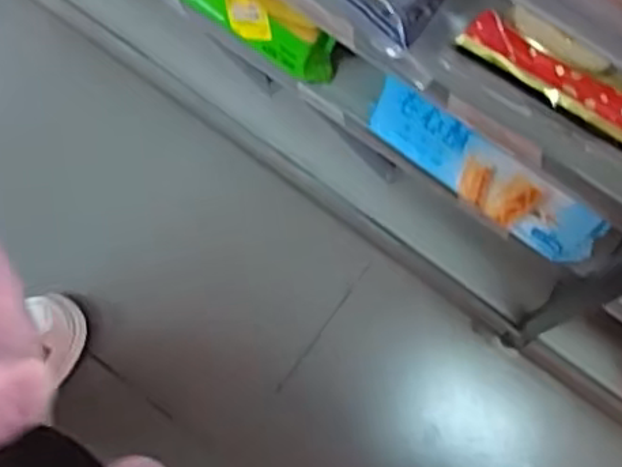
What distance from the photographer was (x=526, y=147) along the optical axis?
0.491 m

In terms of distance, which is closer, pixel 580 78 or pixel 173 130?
pixel 580 78

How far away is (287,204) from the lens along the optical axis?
41.57 inches

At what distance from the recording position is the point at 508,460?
1.029m

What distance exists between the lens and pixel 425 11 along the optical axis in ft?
1.624

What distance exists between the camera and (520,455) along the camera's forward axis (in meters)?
1.026

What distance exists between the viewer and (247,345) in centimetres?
110.4

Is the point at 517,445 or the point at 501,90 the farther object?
the point at 517,445

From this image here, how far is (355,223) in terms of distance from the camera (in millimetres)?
1010

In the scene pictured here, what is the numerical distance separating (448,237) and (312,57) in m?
0.330

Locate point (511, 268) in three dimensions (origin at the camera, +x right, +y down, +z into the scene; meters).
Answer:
(0.225, 0.039, 0.897)

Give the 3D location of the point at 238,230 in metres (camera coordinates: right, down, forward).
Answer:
(-0.093, -0.005, 1.095)

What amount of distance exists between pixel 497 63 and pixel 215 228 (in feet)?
2.193

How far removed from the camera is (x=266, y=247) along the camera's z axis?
3.548ft

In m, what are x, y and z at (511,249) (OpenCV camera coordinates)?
(0.225, 0.018, 0.895)

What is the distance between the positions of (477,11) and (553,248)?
0.236 metres

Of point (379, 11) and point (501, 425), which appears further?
point (501, 425)

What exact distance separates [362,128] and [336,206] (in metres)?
0.309

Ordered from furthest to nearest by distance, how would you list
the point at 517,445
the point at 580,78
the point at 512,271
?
the point at 517,445, the point at 512,271, the point at 580,78

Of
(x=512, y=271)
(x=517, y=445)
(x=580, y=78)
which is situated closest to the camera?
(x=580, y=78)

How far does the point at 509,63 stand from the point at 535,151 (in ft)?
0.190

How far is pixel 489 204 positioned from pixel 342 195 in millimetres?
359

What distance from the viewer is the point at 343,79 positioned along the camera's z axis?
71.6 centimetres
